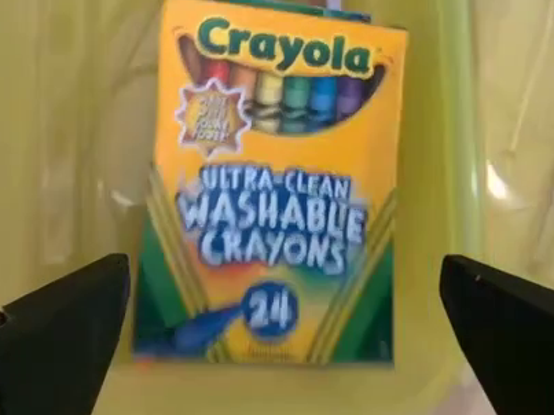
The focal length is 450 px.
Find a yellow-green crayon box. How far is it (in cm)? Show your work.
Position in the image: (266, 287)
Opposite edges: (262, 362), (282, 4)
Apparent size = √((282 − 262)² + (362 − 4)²) = 359 px
Physical size ≈ 10.0 cm
Distance = focal length × physical size / apparent size = 450 × 10.0 / 359 = 12.5 cm
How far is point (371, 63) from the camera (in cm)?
13.0
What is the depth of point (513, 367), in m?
0.083
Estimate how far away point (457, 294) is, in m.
0.100
